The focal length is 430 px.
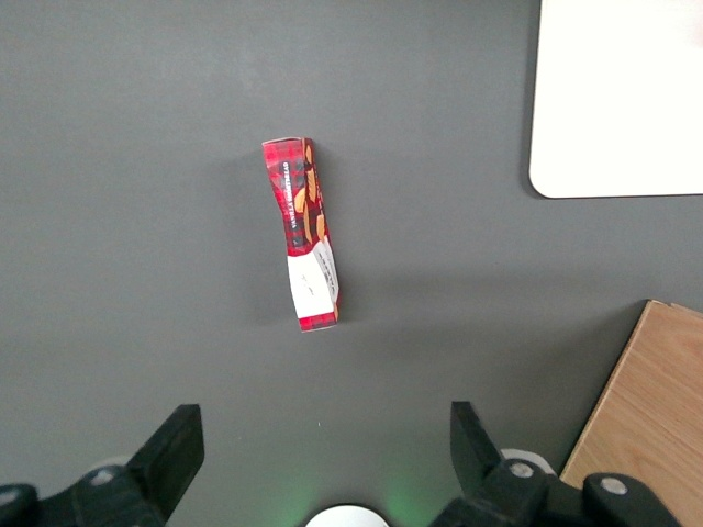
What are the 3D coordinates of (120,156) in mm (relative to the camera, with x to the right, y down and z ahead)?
(-291, -140, 526)

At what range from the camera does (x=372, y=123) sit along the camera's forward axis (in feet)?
1.724

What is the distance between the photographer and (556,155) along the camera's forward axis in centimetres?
54.0

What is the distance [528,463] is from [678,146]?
0.611m

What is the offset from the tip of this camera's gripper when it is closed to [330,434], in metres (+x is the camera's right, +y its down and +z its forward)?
(-0.024, 0.194, 0.472)

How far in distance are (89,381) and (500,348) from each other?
58.8cm

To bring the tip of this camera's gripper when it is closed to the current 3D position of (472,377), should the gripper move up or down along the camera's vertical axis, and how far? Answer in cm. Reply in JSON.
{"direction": "down", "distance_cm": 10.5}

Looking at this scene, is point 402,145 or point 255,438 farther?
point 255,438

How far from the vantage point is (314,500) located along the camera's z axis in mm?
665

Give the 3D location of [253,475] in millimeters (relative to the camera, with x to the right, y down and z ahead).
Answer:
(-156, 317, 650)

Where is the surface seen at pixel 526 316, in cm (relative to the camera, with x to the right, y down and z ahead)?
(24.2, 6.7, 59.7)

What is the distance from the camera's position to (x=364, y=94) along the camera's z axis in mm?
517

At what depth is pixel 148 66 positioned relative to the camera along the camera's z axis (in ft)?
1.645

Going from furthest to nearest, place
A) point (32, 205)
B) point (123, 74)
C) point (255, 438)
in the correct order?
point (255, 438)
point (32, 205)
point (123, 74)

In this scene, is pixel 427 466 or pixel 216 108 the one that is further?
pixel 427 466

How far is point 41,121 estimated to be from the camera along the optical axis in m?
0.513

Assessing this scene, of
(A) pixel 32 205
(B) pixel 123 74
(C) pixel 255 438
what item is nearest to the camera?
(B) pixel 123 74

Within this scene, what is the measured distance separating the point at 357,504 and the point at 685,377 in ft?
1.616

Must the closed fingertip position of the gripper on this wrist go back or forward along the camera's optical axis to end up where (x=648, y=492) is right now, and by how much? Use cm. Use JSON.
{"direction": "back", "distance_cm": 7.0}

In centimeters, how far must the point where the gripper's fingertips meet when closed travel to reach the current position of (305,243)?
31.3

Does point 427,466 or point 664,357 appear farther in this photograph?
point 427,466

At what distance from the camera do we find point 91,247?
1.816ft

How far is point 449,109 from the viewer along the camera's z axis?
524mm

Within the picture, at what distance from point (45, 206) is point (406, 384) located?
536 millimetres

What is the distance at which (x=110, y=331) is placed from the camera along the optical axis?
0.583 meters

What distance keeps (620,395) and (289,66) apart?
2.043 ft

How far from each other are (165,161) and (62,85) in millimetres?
143
